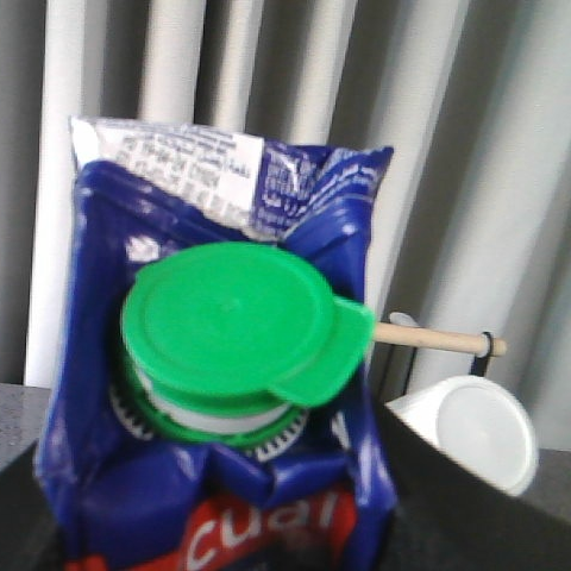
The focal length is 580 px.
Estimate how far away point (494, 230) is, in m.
0.522
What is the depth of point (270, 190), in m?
0.096
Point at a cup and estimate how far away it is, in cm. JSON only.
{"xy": [465, 415], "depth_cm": 35.1}
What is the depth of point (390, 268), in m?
0.532
